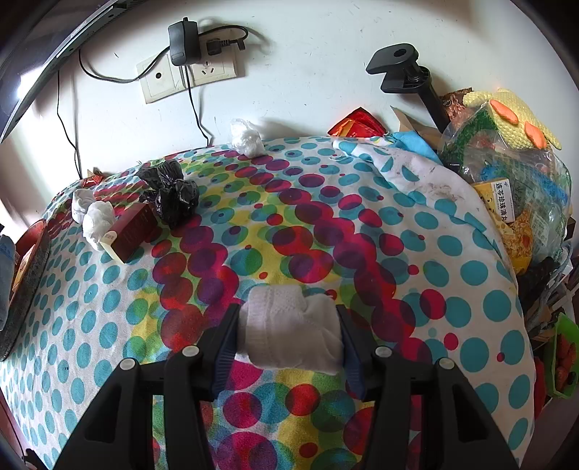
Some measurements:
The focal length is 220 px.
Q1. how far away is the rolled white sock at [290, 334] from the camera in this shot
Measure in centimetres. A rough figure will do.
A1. 9 cm

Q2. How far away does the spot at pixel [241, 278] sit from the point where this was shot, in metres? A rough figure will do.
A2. 0.16 m

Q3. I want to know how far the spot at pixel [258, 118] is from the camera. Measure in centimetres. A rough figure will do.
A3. 31 cm

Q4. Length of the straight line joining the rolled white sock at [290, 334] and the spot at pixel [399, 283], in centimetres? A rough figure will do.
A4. 9 cm

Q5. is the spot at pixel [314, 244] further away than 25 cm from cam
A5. no

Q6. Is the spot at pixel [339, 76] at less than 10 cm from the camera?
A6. no

